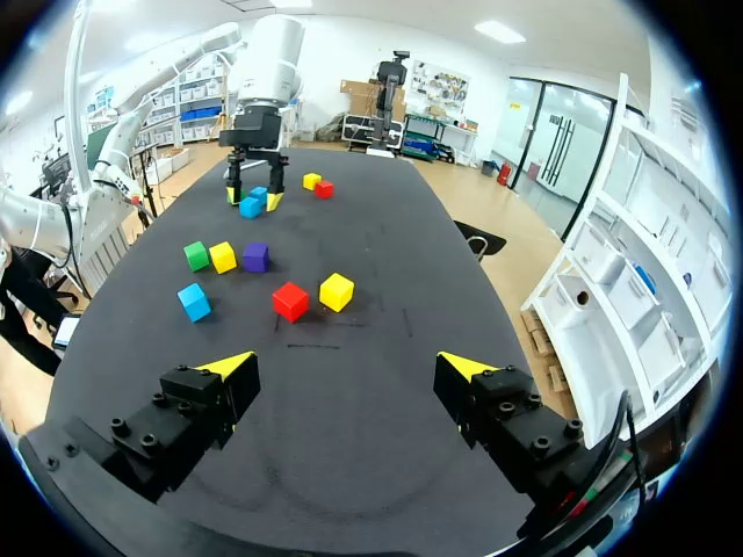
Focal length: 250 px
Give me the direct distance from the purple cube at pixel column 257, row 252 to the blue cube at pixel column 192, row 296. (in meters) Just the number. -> 0.111
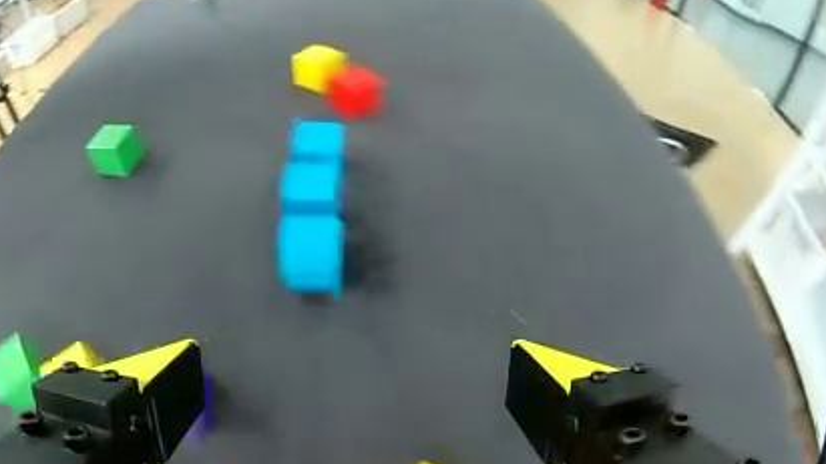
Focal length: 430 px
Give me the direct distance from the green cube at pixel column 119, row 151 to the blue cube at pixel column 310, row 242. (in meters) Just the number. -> 0.180
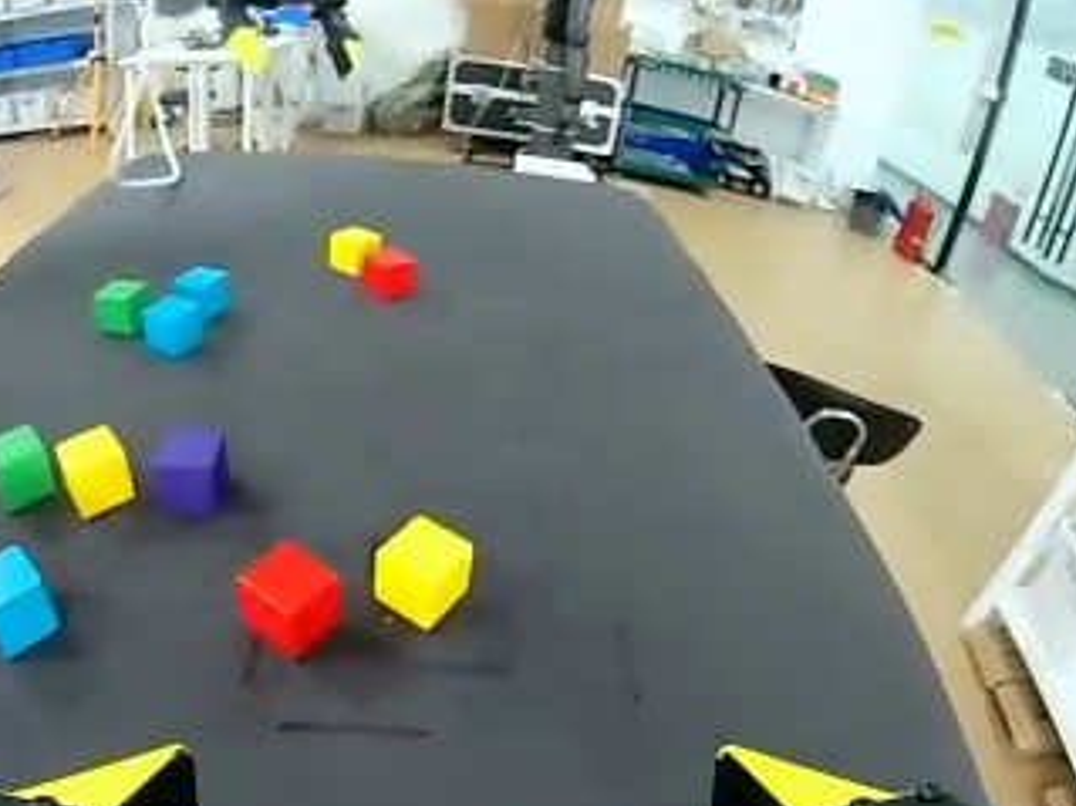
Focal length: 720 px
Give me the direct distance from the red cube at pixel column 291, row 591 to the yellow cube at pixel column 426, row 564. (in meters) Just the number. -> 0.056
